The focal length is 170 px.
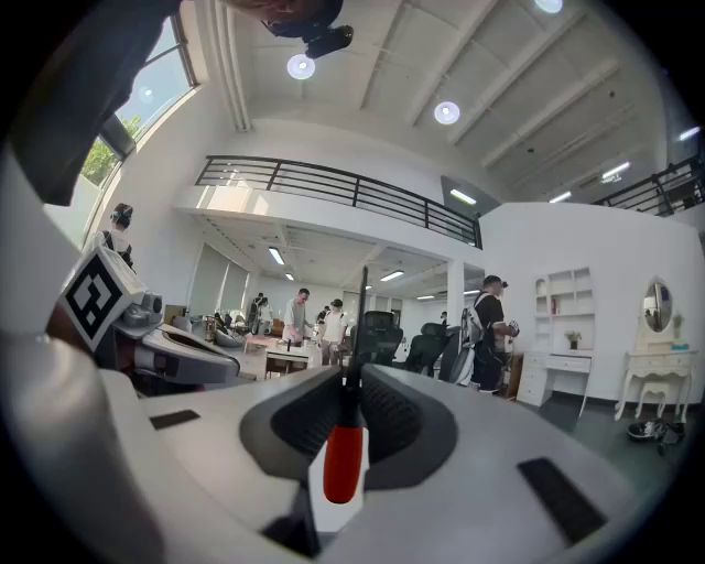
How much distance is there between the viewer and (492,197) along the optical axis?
12.711ft

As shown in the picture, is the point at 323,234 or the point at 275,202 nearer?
the point at 275,202

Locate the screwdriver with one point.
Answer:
[344,464]

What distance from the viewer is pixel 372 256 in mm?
3498

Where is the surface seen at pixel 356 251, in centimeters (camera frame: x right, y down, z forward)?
(3.1, -65.2, 359.6)

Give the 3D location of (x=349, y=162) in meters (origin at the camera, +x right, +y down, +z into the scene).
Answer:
(-0.103, -2.369, 2.884)

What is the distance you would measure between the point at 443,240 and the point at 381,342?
7.718ft

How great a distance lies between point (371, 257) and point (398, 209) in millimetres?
1137

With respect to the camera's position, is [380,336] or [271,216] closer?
[380,336]

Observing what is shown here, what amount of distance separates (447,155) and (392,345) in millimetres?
5046

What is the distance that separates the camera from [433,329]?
5.059ft

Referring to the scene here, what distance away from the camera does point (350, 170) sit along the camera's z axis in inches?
112.71

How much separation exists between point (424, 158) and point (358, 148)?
5.462 feet

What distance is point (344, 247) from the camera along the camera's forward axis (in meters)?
3.438

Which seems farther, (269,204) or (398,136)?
(398,136)

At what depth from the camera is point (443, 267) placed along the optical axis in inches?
144.41

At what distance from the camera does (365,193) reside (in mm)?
2758

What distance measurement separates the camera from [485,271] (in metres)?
2.978
